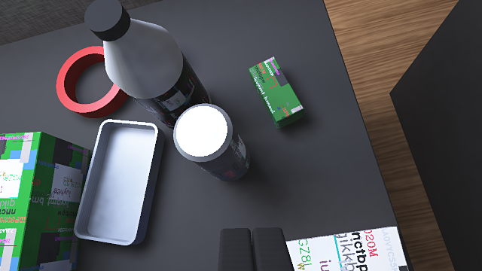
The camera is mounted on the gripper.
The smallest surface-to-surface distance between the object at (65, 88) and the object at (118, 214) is 0.020 m.
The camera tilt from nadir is 18 deg.
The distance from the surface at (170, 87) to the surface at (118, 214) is 0.194 m.
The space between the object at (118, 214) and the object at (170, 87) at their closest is 0.009 m.
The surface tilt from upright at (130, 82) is 28 deg.
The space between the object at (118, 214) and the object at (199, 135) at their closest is 0.064 m.
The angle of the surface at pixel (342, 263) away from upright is 90 deg.
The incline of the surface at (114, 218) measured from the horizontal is 0 deg.
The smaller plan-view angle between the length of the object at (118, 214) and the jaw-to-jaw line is 81 deg.
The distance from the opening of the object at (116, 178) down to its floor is 0.022 m.
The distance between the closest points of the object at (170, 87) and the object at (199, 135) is 0.032 m.
